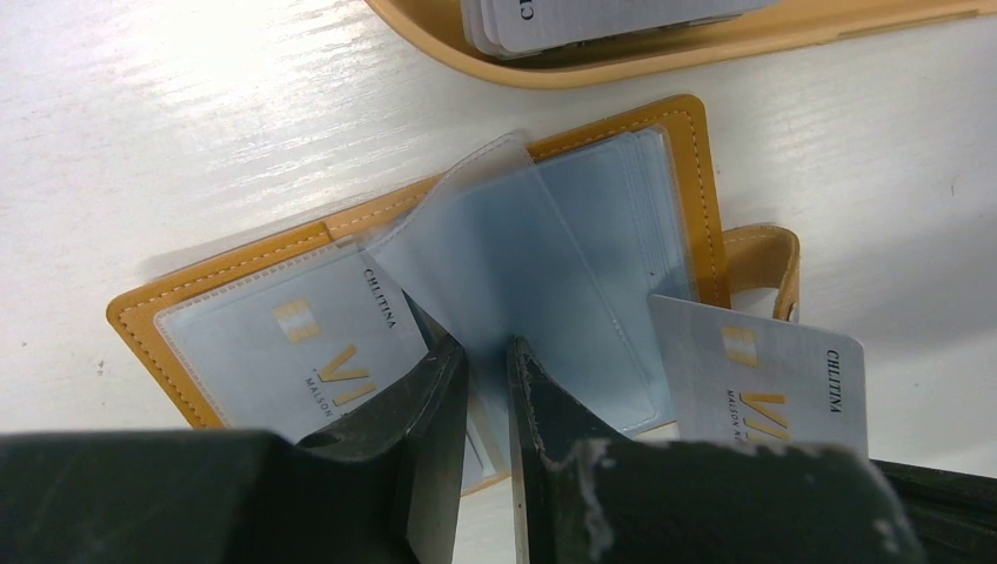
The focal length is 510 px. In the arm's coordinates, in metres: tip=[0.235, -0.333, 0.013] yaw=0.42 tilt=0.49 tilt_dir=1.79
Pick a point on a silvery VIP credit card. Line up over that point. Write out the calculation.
Silvery VIP credit card: at (767, 375)
Where the gripper would land: (489, 344)
Error right in the picture ≈ 0.066 m
Error up in the picture ≈ 0.006 m (measured in the arm's xy plane; from this camera angle, the point appears below the landing spot)
Picture right, in the arm's axes = (cos(yaw), sin(yaw)) = (cos(0.42), sin(0.42)) = (0.913, 0.408)
Picture up, in the arm's axes = (-sin(yaw), cos(yaw)) = (-0.408, 0.913)
Move = error right × picture right + error up × picture up = 0.066 × (0.913, 0.408) + 0.006 × (-0.408, 0.913) = (0.058, 0.032) m
New position = tip + move = (0.235, -0.333) + (0.058, 0.032) = (0.293, -0.301) m
Length of the move = √(0.058² + 0.032²) = 0.066 m
Lined up to begin with (within 0.02 m)? 0.066 ≥ 0.02, so no
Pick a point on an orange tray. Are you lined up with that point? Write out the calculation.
Orange tray: at (794, 24)
Where the gripper would land: (489, 344)
Error right in the picture ≈ 0.077 m
Error up in the picture ≈ 0.085 m
Picture right, in the arm's axes = (cos(yaw), sin(yaw)) = (cos(0.42), sin(0.42)) = (0.913, 0.408)
Picture up, in the arm's axes = (-sin(yaw), cos(yaw)) = (-0.408, 0.913)
Move = error right × picture right + error up × picture up = 0.077 × (0.913, 0.408) + 0.085 × (-0.408, 0.913) = (0.036, 0.109) m
New position = tip + move = (0.235, -0.333) + (0.036, 0.109) = (0.271, -0.224) m
Length of the move = √(0.036² + 0.109²) = 0.115 m
Lined up (within 0.02 m)? 0.115 ≥ 0.02, so no
